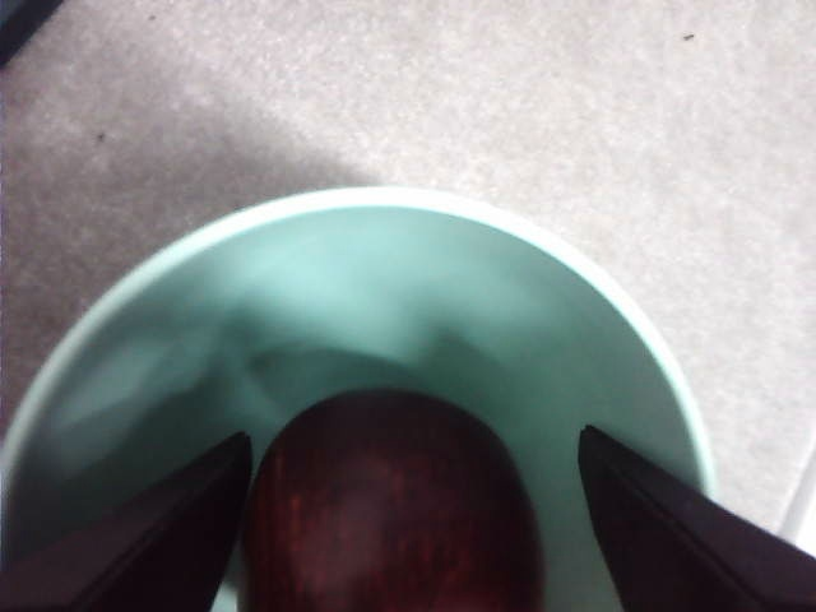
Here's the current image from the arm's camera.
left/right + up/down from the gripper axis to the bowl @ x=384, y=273 Left: 0.9 cm, up: 3.2 cm
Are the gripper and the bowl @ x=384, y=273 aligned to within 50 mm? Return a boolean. True
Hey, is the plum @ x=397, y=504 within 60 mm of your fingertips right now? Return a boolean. True
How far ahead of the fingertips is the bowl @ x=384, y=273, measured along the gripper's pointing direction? 2.2 cm
